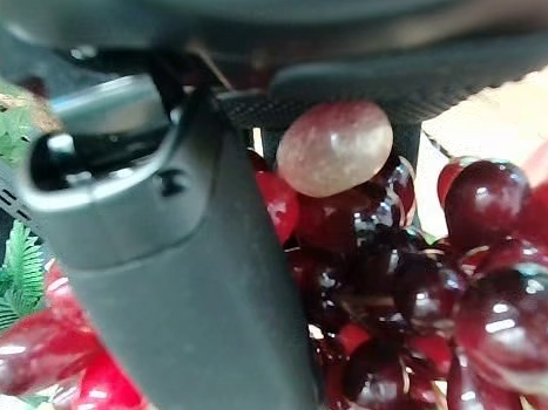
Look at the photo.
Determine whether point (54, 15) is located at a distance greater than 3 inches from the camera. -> Nope
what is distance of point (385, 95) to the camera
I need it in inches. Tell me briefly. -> The camera is separated from point (385, 95) by 2.6 inches.
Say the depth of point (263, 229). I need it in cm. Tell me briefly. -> Point (263, 229) has a depth from the camera of 6.6 centimeters.
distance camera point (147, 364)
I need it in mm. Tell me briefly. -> The distance between the lens and point (147, 364) is 63 millimeters.
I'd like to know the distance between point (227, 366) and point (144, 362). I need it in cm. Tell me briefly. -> Straight-line distance, point (227, 366) to point (144, 362): 1.4 centimeters.
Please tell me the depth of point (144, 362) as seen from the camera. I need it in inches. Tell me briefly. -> The depth of point (144, 362) is 2.5 inches.
